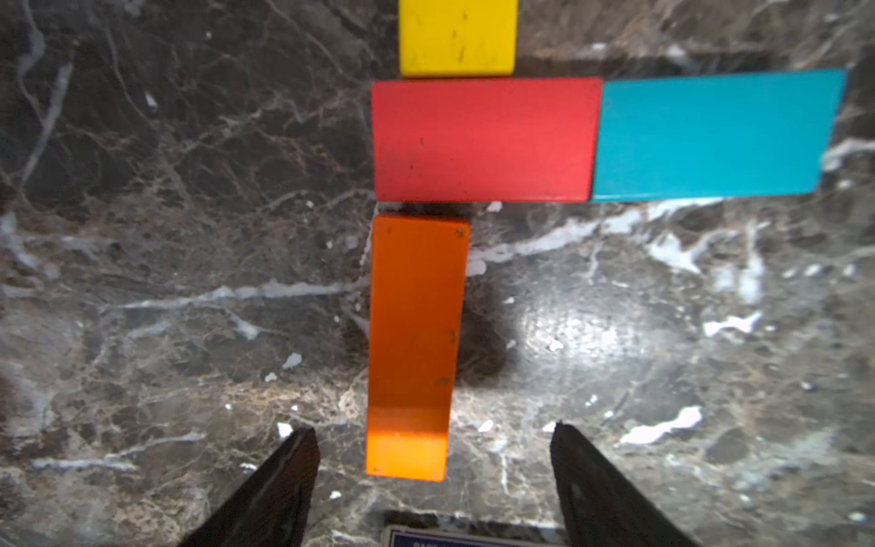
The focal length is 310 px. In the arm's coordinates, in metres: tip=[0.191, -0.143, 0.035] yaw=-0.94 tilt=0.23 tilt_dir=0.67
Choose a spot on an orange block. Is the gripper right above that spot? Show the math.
Orange block: at (412, 331)
Where the gripper would land: (430, 415)
Error right in the picture ≈ -0.005 m
Error up in the picture ≈ 0.029 m
Picture right, in the arm's axes = (cos(yaw), sin(yaw)) = (cos(-0.94), sin(-0.94)) = (0.590, -0.808)
Picture up, in the arm's axes = (-sin(yaw), cos(yaw)) = (0.808, 0.590)
Move = error right · picture right + error up · picture up = -0.005 · (0.590, -0.808) + 0.029 · (0.808, 0.590) = (0.020, 0.021) m
Goal = tip + move = (0.191, -0.143) + (0.020, 0.021) = (0.211, -0.122) m
Length of the move = √(0.020² + 0.021²) = 0.029 m
Lined up (within 0.02 m)? 0.029 ≥ 0.02, so no
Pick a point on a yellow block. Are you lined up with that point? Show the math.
Yellow block: at (457, 38)
Where the gripper would land: (430, 415)
Error right in the picture ≈ 0.008 m
Error up in the picture ≈ 0.104 m
Picture right, in the arm's axes = (cos(yaw), sin(yaw)) = (cos(-0.94), sin(-0.94)) = (0.590, -0.808)
Picture up, in the arm's axes = (-sin(yaw), cos(yaw)) = (0.808, 0.590)
Move = error right · picture right + error up · picture up = 0.008 · (0.590, -0.808) + 0.104 · (0.808, 0.590) = (0.089, 0.055) m
Goal = tip + move = (0.191, -0.143) + (0.089, 0.055) = (0.280, -0.088) m
Length of the move = √(0.089² + 0.055²) = 0.105 m
Lined up (within 0.02 m)? 0.105 ≥ 0.02, so no
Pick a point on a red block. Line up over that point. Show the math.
Red block: at (483, 139)
Where the gripper would land: (430, 415)
Error right in the picture ≈ 0.015 m
Error up in the picture ≈ 0.082 m
Picture right, in the arm's axes = (cos(yaw), sin(yaw)) = (cos(-0.94), sin(-0.94)) = (0.590, -0.808)
Picture up, in the arm's axes = (-sin(yaw), cos(yaw)) = (0.808, 0.590)
Move = error right · picture right + error up · picture up = 0.015 · (0.590, -0.808) + 0.082 · (0.808, 0.590) = (0.075, 0.036) m
Goal = tip + move = (0.191, -0.143) + (0.075, 0.036) = (0.266, -0.107) m
Length of the move = √(0.075² + 0.036²) = 0.083 m
Already lined up (within 0.02 m)? 0.083 ≥ 0.02, so no
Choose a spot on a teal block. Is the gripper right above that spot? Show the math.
Teal block: at (715, 135)
Where the gripper would land: (430, 415)
Error right in the picture ≈ 0.077 m
Error up in the picture ≈ 0.083 m
Picture right, in the arm's axes = (cos(yaw), sin(yaw)) = (cos(-0.94), sin(-0.94)) = (0.590, -0.808)
Picture up, in the arm's axes = (-sin(yaw), cos(yaw)) = (0.808, 0.590)
Move = error right · picture right + error up · picture up = 0.077 · (0.590, -0.808) + 0.083 · (0.808, 0.590) = (0.112, -0.013) m
Goal = tip + move = (0.191, -0.143) + (0.112, -0.013) = (0.303, -0.156) m
Length of the move = √(0.112² + (-0.013)²) = 0.113 m
Lined up (within 0.02 m)? 0.113 ≥ 0.02, so no
